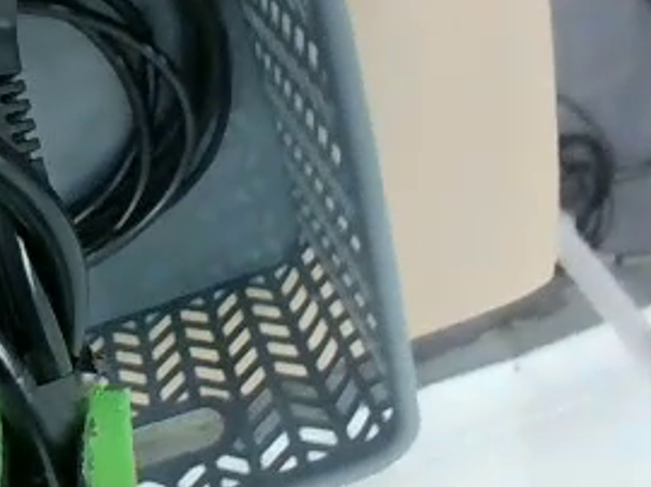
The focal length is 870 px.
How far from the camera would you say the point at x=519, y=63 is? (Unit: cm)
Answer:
39.3
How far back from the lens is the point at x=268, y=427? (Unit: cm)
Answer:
34.3
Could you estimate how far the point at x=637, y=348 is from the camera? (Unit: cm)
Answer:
89.7
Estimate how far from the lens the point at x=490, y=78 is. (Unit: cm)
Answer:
39.3
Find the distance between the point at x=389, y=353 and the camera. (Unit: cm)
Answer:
30.1
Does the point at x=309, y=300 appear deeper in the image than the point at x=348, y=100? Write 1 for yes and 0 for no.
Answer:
1
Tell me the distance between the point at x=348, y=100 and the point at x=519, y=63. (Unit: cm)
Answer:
18.2
